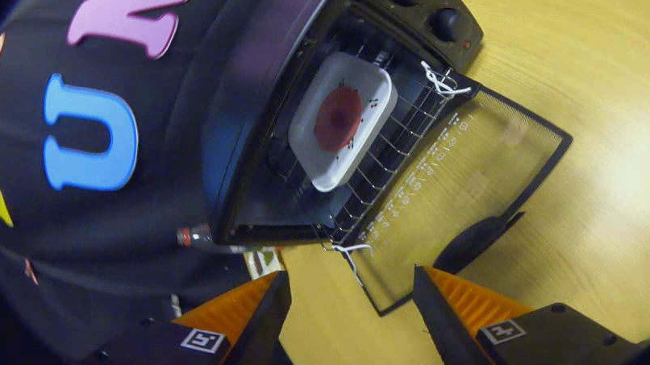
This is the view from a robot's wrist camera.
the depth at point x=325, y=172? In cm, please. ~27.8 centimetres
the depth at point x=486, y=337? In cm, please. ~6.0 centimetres
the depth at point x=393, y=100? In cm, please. ~22.4 centimetres
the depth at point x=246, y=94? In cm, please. ~20.3 centimetres
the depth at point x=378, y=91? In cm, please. ~22.9 centimetres
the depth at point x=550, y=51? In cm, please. ~15.6 centimetres
